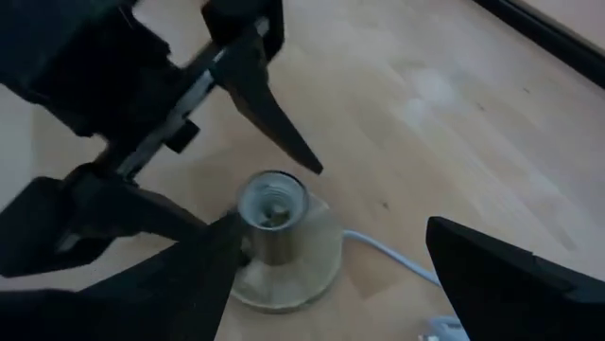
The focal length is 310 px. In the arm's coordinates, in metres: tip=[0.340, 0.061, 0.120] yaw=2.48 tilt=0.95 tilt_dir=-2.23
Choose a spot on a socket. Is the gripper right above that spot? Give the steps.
Socket: at (272, 221)
Spot straight below the gripper: (321, 300)
Gap right in the picture ~ -0.030 m
Gap up in the picture ~ 0.030 m
Picture right, in the arm's axes = (cos(yaw), sin(yaw)) = (cos(2.48), sin(2.48)) = (-0.789, 0.614)
Picture up, in the arm's axes = (-sin(yaw), cos(yaw)) = (-0.614, -0.789)
Move = gap right * picture right + gap up * picture up = -0.030 * (-0.789, 0.614) + 0.030 * (-0.614, -0.789) = (0.005, -0.042) m
Target = tip + move = (0.340, 0.061) + (0.005, -0.042) = (0.345, 0.019) m
Distance to move = sqrt(0.005**2 + (-0.042)**2) = 0.042 m
Lined up (within 0.02 m)? 0.042 >= 0.02, so no
